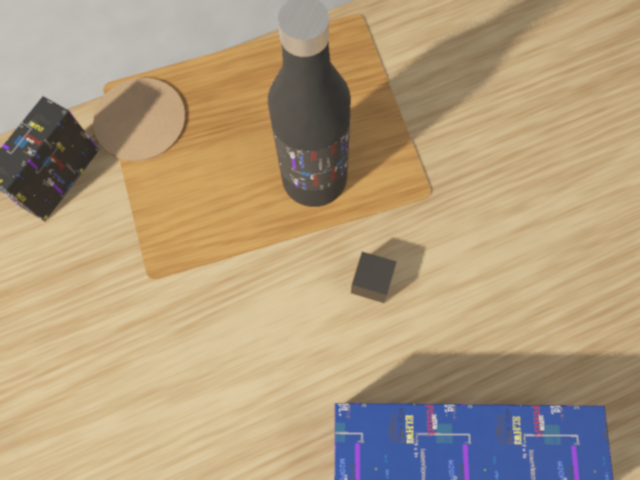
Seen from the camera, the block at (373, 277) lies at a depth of 551 mm.
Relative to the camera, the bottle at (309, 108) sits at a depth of 450 mm.
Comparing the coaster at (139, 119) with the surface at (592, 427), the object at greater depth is the coaster at (139, 119).
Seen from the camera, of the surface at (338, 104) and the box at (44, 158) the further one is the box at (44, 158).
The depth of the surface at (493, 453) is 468 mm.
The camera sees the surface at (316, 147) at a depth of 487 mm.
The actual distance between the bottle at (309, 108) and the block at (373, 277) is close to 165 mm.
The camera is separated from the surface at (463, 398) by 549 mm.
